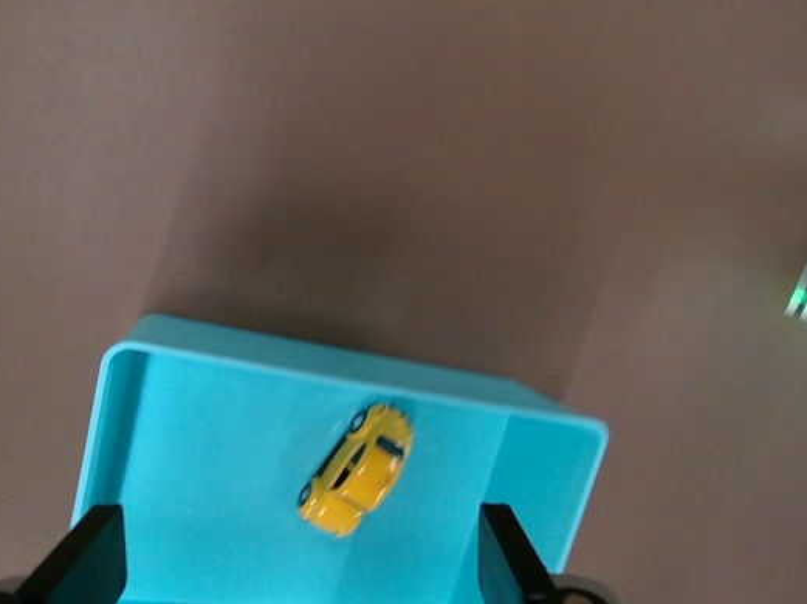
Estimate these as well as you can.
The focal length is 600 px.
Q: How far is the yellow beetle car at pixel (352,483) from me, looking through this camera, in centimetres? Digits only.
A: 43
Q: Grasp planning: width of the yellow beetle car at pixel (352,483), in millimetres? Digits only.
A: 49
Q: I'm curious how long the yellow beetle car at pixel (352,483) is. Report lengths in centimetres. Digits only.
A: 10
